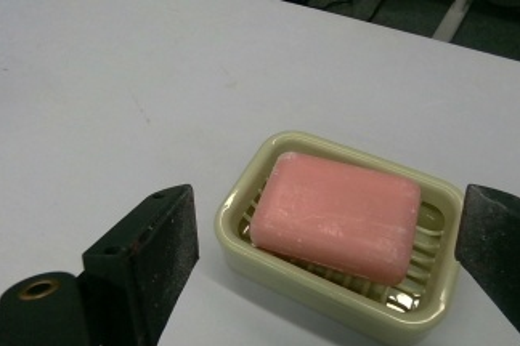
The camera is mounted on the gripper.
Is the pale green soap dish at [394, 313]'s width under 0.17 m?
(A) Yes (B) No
(A)

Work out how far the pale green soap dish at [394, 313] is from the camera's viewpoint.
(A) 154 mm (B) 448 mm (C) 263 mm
(A)

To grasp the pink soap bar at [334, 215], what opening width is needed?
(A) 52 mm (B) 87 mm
(A)

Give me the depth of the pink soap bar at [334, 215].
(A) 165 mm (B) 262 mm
(A)

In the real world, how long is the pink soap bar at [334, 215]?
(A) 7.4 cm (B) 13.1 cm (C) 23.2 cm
(A)

